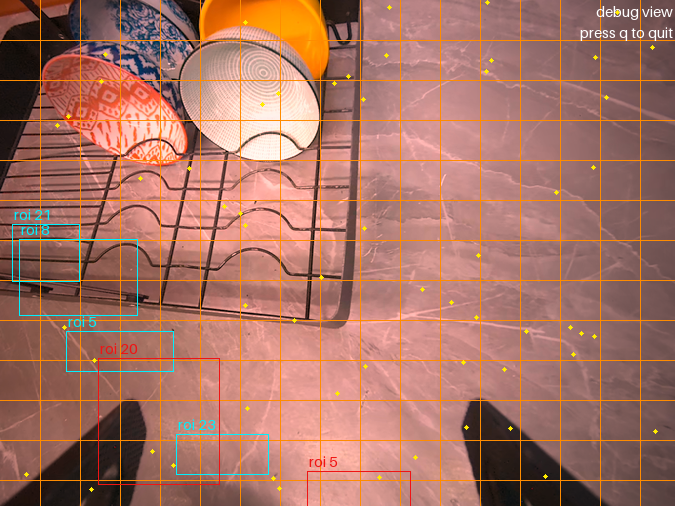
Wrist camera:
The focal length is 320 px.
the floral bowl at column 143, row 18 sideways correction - 6.5 inches to the left
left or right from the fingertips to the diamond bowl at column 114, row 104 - left
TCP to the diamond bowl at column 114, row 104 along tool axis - 11.1 inches
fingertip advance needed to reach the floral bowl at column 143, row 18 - 12.6 inches
